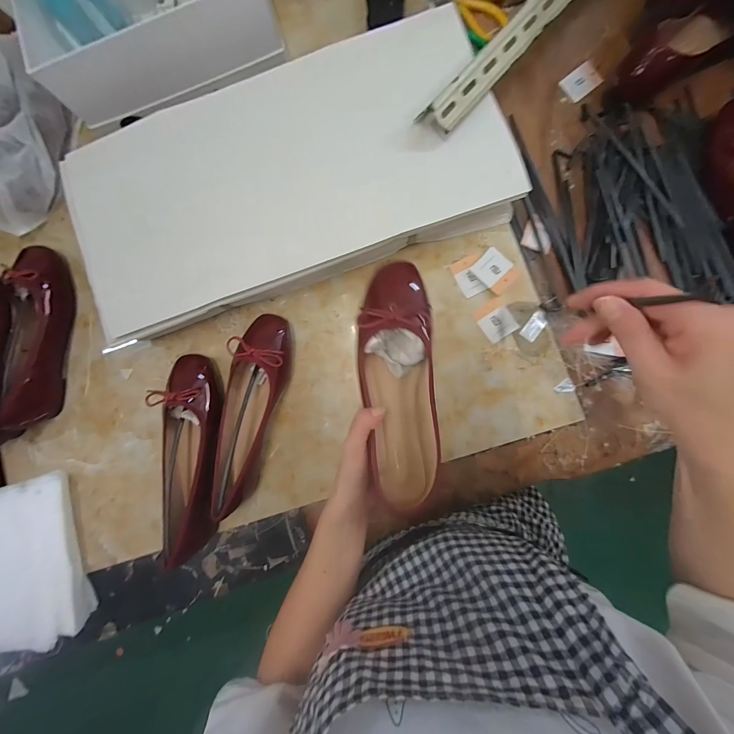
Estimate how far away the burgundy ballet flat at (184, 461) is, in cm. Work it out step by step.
Opposite edges: (181, 356), (181, 565)
True size ≈ 27.5 cm
Apparent size = 565 - 356 = 209 px
Focal length ≈ 330 px
Distance = focal length · true size / apparent size = 330 · 27.5 / 209 = 43.4 cm
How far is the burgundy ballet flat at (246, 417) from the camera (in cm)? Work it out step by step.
Opposite edges: (260, 315), (240, 503)
True size ≈ 24.8 cm
Apparent size = √((260 - 240)² + (503 - 315)²) = 189 px
Distance = focal length · true size / apparent size = 330 · 24.8 / 189 = 43.3 cm
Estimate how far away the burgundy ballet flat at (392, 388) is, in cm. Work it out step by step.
Opposite edges: (389, 262), (405, 514)
True size ≈ 25.2 cm
Apparent size = √((405 - 389)² + (514 - 262)²) = 253 px
Distance = focal length · true size / apparent size = 330 · 25.2 / 253 = 32.9 cm
